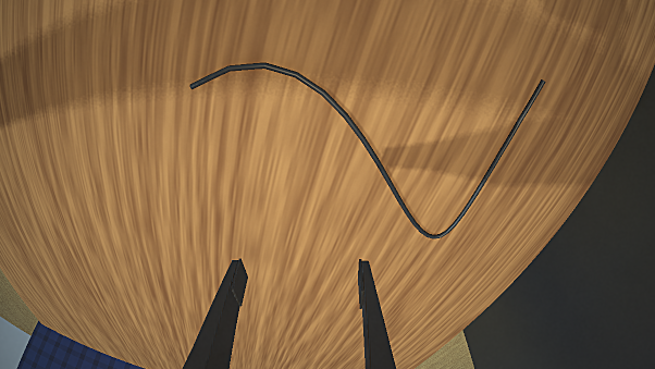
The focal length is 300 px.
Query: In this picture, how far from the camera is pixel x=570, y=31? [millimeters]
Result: About 121 mm.
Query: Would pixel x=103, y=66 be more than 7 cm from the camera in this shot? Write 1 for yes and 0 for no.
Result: 1
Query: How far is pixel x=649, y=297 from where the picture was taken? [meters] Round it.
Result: Pixel x=649, y=297 sits about 0.25 m away.
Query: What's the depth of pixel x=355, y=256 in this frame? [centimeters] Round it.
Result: I'd say 22 cm.
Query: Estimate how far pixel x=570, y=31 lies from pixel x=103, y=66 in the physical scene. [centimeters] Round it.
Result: Roughly 28 cm in a straight line.
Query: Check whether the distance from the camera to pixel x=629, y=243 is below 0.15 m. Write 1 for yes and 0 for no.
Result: 0
